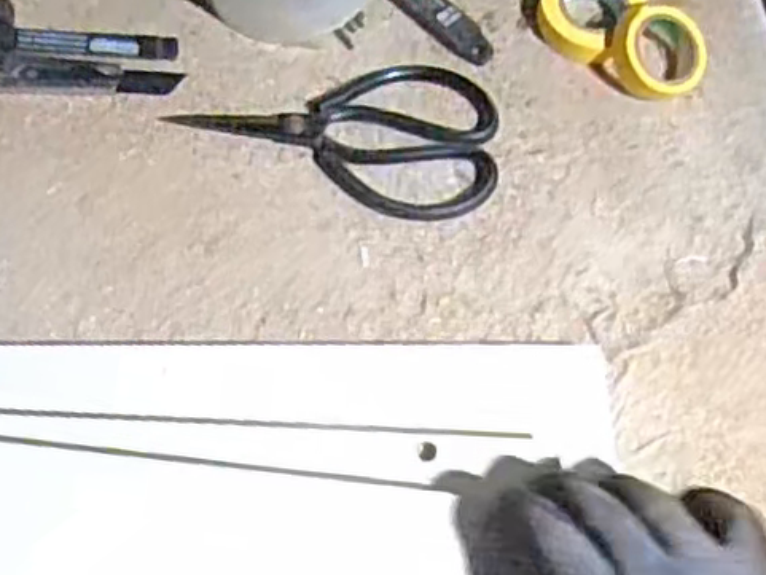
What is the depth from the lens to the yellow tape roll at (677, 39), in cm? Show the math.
Edge pixels: (611, 52), (708, 52)
Actual size across the view: about 5.8 cm
Size in pixels = 708 - 611 = 97 px
Focal length: about 990 px
Distance = focal length * actual size / size in pixels = 990 * 5.8 / 97 = 59.2 cm
